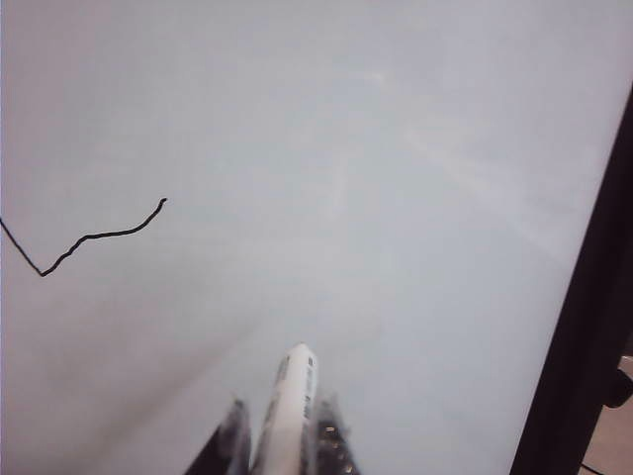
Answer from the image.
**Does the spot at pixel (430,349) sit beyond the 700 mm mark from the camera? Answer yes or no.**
no

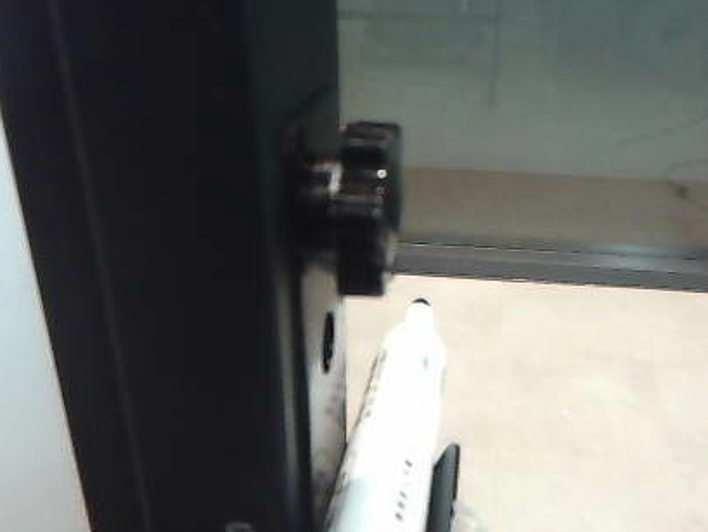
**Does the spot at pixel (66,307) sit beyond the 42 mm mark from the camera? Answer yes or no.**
yes

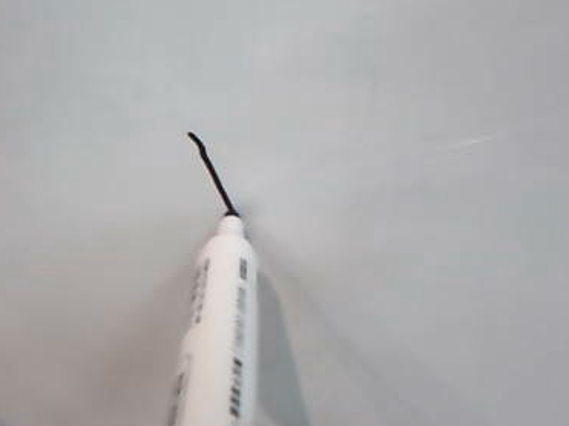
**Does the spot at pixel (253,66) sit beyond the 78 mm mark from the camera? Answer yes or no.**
yes

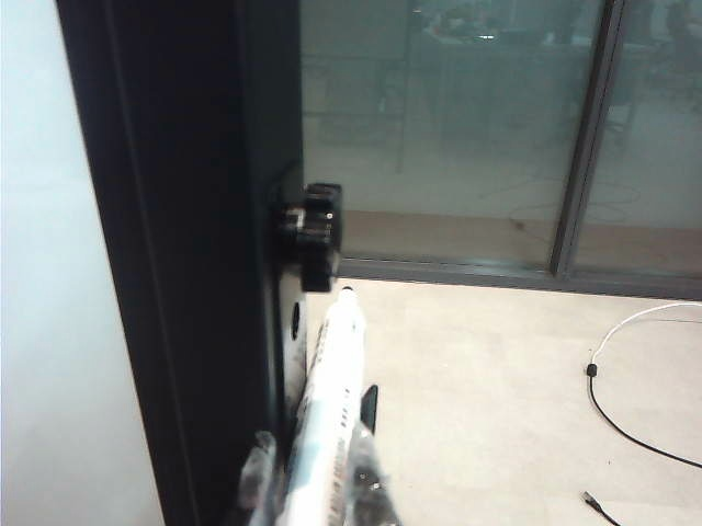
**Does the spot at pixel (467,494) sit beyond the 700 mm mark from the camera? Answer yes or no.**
yes

